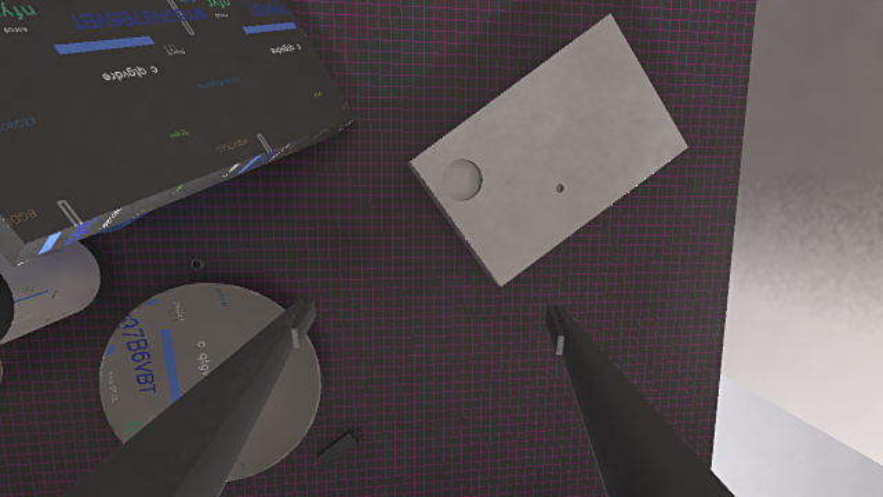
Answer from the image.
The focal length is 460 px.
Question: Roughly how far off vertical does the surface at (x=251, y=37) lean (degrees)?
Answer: ~40°.

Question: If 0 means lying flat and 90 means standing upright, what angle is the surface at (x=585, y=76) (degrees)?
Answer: ~0°.

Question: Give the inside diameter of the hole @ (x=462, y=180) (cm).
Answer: ~3.4 centimeters.

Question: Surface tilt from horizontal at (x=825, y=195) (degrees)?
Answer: ~90°.

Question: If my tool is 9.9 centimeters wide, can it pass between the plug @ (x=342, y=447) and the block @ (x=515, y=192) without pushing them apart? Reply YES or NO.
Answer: YES.

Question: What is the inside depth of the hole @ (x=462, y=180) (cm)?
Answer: ~1.2 centimeters.

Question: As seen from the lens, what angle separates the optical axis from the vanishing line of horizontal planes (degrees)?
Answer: ~79°.

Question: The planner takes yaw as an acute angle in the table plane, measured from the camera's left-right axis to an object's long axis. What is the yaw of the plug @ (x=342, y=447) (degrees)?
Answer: ~36°.

